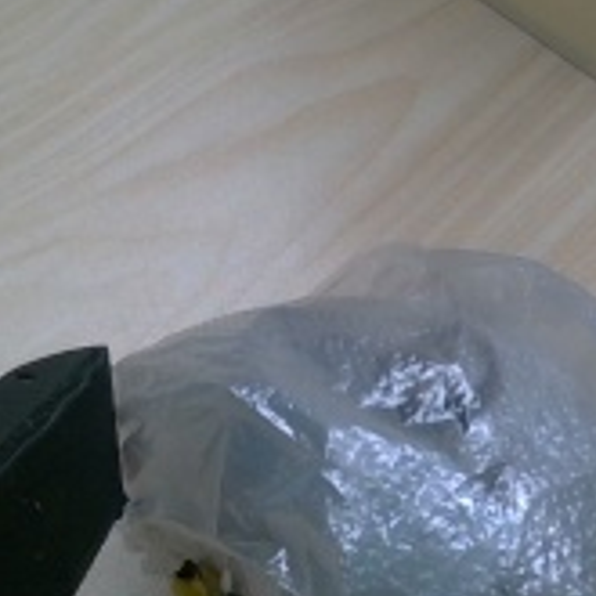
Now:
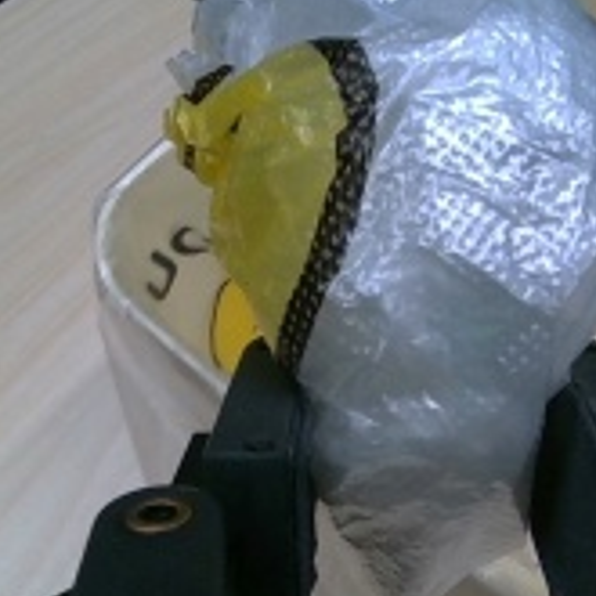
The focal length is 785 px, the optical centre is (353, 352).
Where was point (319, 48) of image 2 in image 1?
moved
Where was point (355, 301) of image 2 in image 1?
moved
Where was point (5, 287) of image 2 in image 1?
out of view
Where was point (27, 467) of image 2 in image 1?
out of view
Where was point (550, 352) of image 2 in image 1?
moved
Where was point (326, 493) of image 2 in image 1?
on the gripper
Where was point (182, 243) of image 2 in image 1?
out of view
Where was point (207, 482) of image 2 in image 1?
on the gripper
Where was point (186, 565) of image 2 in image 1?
on the gripper
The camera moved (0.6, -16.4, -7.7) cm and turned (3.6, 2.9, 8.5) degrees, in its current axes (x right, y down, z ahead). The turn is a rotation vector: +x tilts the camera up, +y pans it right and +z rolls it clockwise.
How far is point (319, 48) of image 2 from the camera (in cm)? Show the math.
Match in image 1: it moved, so can't triangulate
Estimated depth ≈ 8.4 cm
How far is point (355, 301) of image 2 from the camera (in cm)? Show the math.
Match in image 1: it moved, so can't triangulate
Estimated depth ≈ 8.3 cm
